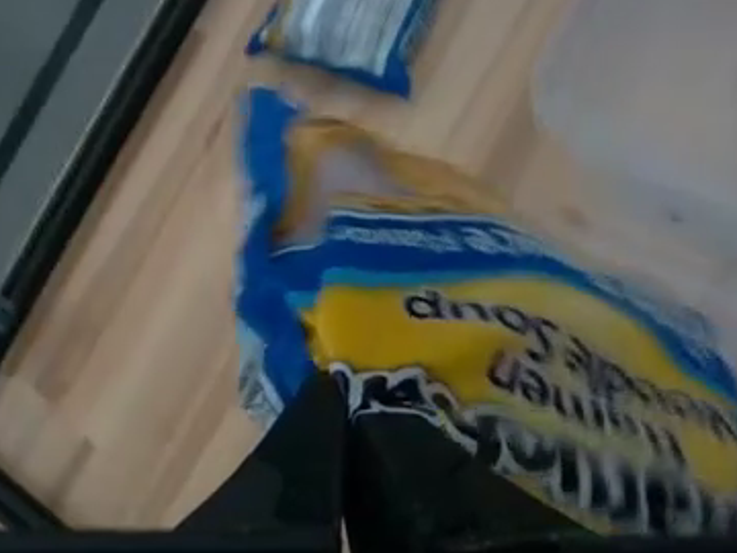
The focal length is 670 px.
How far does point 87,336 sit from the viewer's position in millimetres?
455

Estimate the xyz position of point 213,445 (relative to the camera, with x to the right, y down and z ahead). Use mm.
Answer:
(-100, 109, 417)

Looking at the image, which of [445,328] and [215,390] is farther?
[215,390]

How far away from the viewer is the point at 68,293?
465mm

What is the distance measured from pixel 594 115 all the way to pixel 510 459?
1.141 feet

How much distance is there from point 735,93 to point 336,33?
0.760ft

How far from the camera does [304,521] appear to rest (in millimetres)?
60

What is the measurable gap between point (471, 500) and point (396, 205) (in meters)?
0.082

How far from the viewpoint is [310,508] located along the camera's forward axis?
0.062 m

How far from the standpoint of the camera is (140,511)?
1.370 feet

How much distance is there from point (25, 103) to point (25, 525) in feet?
4.964

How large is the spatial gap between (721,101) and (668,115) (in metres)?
0.027

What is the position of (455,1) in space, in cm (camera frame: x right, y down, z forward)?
(5.5, -18.0, 44.8)

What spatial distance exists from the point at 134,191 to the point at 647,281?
0.342 metres

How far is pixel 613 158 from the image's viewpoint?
40.3 centimetres

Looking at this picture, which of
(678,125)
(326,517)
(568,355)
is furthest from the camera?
(678,125)

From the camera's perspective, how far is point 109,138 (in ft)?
1.555

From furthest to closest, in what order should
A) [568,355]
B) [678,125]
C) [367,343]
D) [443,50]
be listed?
[443,50], [678,125], [568,355], [367,343]

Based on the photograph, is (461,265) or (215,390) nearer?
(461,265)

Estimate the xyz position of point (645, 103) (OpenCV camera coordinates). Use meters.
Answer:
(0.158, -0.099, 0.406)

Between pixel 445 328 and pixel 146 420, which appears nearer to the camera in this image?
pixel 445 328

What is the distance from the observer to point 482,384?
11.1 cm

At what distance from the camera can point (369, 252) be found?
0.124 meters
